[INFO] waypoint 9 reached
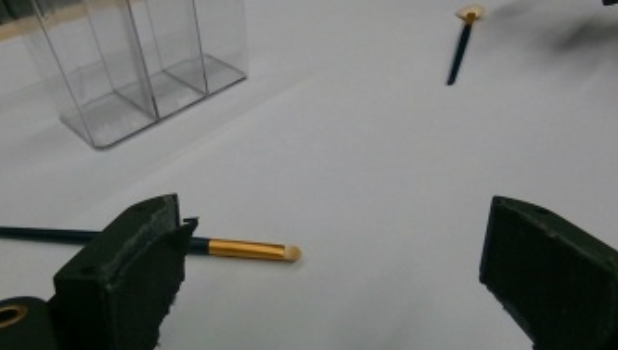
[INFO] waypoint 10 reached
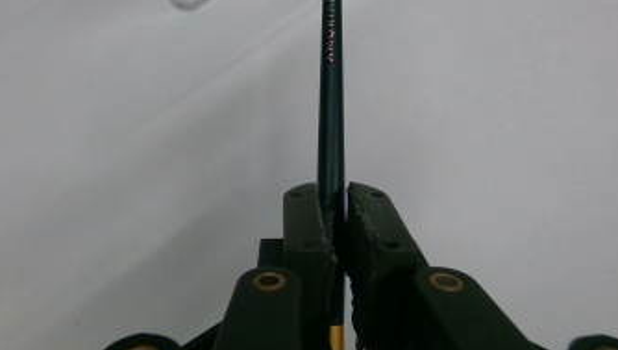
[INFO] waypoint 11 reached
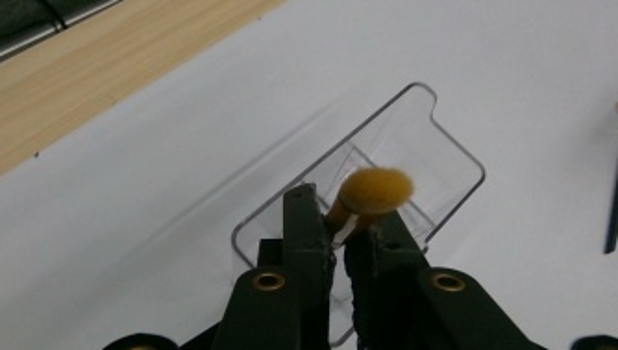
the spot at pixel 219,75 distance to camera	31 cm
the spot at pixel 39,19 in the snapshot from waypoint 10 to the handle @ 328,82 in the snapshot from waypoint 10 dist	17 cm
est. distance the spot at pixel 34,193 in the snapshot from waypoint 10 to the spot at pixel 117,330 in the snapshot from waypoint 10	7 cm
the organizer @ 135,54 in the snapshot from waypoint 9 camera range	23 cm
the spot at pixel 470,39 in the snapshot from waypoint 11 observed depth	38 cm
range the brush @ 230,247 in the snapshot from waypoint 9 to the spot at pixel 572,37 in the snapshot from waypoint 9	39 cm
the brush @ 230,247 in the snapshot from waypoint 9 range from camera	18 cm
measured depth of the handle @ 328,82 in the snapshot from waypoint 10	10 cm
